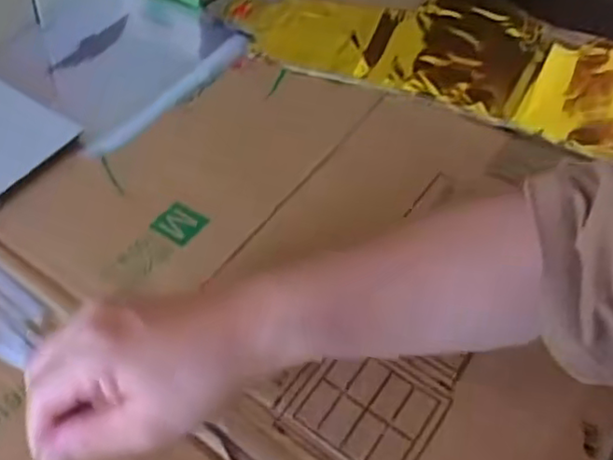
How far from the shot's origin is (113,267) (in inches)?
17.33

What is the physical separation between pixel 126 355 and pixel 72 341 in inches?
1.04

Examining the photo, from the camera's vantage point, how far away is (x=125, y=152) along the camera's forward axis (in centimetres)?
51.4

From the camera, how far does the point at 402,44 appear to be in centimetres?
67.1

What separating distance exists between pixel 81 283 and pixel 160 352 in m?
0.173

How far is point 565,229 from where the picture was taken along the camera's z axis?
0.364 metres

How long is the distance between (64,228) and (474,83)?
1.312 ft

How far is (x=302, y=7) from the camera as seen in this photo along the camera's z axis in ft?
2.244

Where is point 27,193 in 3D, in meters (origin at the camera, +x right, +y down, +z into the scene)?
(-0.219, -0.028, 0.472)

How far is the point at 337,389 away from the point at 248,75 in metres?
0.312

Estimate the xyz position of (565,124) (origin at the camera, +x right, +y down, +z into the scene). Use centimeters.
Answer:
(20.4, -8.8, 60.2)

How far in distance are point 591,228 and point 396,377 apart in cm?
14.5

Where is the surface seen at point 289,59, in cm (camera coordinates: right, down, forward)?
(-2.1, -16.7, 64.3)

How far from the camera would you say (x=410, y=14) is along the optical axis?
0.693 metres

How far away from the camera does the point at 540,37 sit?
69.5 centimetres

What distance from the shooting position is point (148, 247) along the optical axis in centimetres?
46.0

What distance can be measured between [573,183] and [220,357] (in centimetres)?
20.5

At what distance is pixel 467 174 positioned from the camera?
59.3 centimetres
